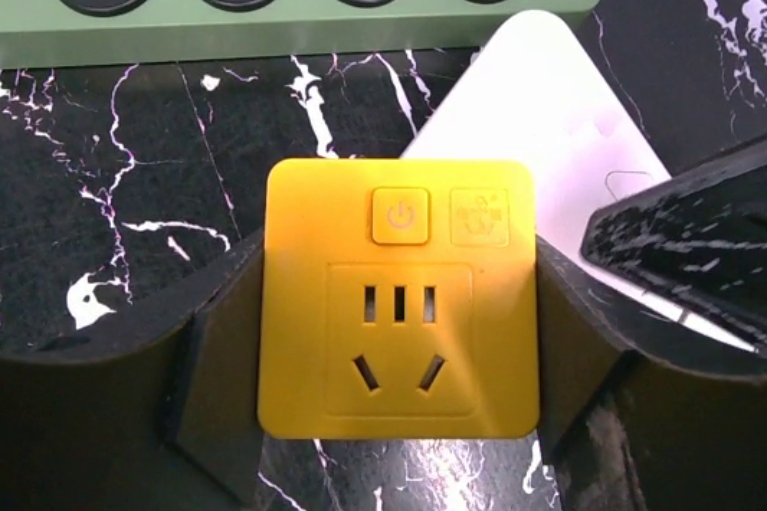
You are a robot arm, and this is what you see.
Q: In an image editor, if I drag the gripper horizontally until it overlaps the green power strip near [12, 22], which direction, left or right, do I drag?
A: left
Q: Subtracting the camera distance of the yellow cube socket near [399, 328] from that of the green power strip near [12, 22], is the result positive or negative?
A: positive
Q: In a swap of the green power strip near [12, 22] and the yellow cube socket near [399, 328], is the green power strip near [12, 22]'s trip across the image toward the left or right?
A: right
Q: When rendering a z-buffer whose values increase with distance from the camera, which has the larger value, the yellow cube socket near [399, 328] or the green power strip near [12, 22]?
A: the green power strip
